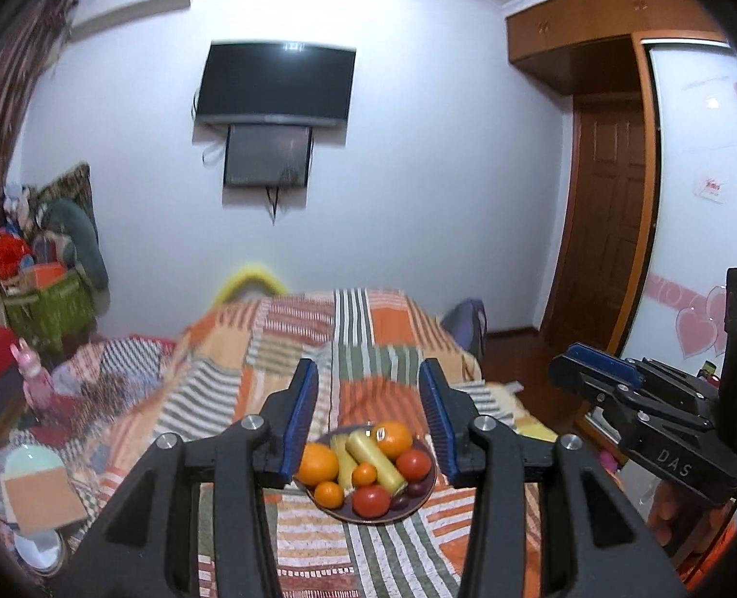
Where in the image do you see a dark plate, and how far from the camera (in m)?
[393, 514], 0.307 m

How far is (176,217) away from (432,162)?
135.3 cm

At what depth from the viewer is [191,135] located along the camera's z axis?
3.485 feet

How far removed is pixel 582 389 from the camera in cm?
12.2

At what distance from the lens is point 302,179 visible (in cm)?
125.3

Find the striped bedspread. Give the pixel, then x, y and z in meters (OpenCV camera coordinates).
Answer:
(292, 351), at (-0.169, 0.119, 0.646)

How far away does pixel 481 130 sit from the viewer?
1486 mm

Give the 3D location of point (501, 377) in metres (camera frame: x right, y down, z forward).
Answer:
(0.818, 0.491, 1.661)

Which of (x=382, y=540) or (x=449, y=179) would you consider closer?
(x=382, y=540)

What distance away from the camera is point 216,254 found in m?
1.31

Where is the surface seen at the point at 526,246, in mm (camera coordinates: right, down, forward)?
(1134, -374, 1895)

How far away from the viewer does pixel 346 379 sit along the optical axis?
60.2cm

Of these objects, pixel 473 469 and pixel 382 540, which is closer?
pixel 473 469

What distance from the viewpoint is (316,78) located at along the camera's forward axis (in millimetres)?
1090

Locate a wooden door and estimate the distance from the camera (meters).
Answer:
[607, 231], 1.499 meters

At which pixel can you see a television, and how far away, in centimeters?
(275, 83), 104.4 centimeters

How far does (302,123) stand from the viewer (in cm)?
116.1

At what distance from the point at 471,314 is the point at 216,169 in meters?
1.55

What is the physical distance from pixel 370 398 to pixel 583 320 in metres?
1.93

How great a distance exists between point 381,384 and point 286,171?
3.446 ft

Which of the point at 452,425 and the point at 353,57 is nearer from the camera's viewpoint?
the point at 452,425
